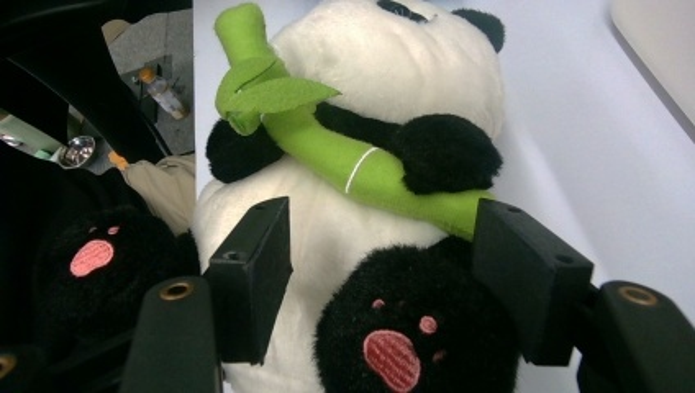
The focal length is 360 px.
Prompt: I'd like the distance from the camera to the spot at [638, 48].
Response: 0.236 m

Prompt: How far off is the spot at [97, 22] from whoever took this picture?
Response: 0.369 m

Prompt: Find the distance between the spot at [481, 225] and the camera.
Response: 0.093 m

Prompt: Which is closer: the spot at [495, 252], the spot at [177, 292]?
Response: The spot at [177, 292]

